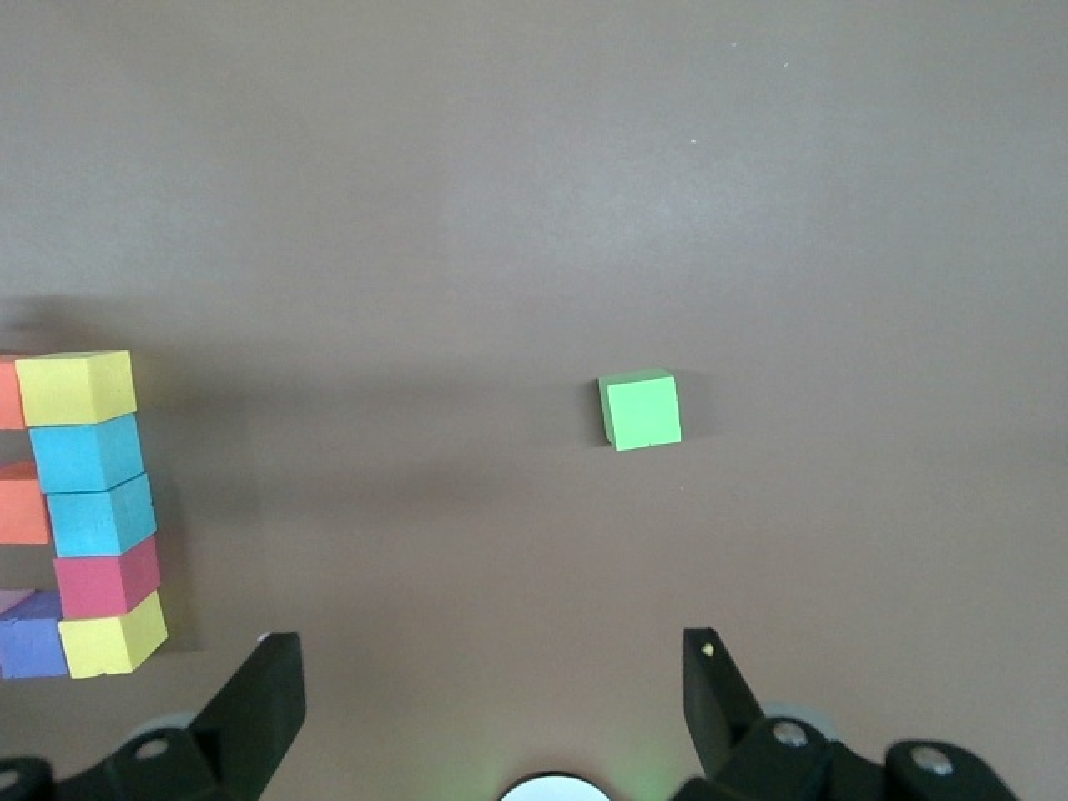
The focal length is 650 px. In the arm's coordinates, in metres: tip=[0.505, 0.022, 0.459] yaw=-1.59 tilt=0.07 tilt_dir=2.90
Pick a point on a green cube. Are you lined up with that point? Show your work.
Green cube: at (639, 401)
Going straight down, the gripper lands at: (529, 377)
Offset right in the image ≈ 0.097 m
Offset up in the image ≈ -0.014 m
Image right, in the arm's axes = (cos(yaw), sin(yaw)) = (cos(-1.59), sin(-1.59)) = (-0.019, -1.000)
Image up, in the arm's axes = (-sin(yaw), cos(yaw)) = (1.000, -0.019)
Move = offset right · image right + offset up · image up = 0.097 · (-0.019, -1.000) + (-0.014) · (1.000, -0.019) = (-0.016, -0.097) m
New position = tip + move = (0.505, 0.022) + (-0.016, -0.097) = (0.489, -0.075) m
Length of the move = √((-0.016)² + (-0.097)²) = 0.098 m
Lined up (within 0.02 m)? 0.098 ≥ 0.02, so no
